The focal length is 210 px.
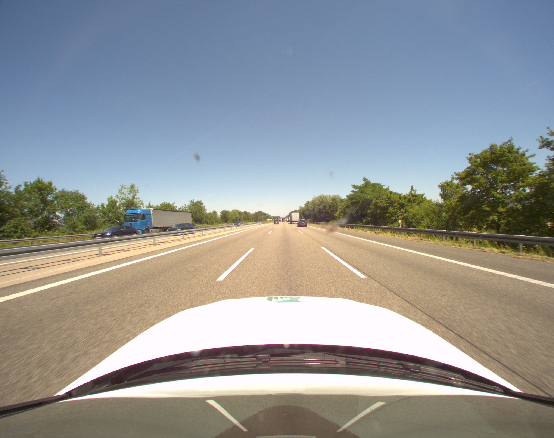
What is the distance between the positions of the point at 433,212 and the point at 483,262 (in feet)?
48.9

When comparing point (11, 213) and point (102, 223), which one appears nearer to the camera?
point (11, 213)

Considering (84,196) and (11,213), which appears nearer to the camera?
(11,213)

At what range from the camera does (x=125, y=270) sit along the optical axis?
20.7 ft

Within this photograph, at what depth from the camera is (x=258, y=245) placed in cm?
1232

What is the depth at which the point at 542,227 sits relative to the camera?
10309mm

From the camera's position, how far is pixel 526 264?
6.60m

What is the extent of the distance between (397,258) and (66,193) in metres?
46.6

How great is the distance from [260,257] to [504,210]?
50.5 ft

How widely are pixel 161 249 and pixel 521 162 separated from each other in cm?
2214

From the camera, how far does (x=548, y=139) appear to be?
34.3 feet

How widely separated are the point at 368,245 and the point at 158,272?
1042cm

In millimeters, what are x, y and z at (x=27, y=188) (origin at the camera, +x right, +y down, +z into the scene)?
(-34104, -3885, 27945)

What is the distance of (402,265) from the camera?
6568mm

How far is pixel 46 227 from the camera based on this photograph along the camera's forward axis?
28744 millimetres

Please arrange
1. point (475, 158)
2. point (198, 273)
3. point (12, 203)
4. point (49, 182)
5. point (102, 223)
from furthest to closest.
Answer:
point (102, 223) → point (49, 182) → point (12, 203) → point (475, 158) → point (198, 273)

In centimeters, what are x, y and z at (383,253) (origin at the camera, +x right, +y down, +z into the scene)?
(449, 153, 903)

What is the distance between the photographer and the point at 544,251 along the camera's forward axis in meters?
10.0

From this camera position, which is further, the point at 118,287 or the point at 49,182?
the point at 49,182

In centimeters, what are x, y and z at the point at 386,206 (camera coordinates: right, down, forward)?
(1369, -150, 2682)

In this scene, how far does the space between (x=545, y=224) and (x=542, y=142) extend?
15.0 feet

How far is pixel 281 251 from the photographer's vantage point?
9.83m

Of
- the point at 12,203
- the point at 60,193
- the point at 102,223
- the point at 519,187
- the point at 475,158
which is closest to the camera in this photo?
the point at 519,187
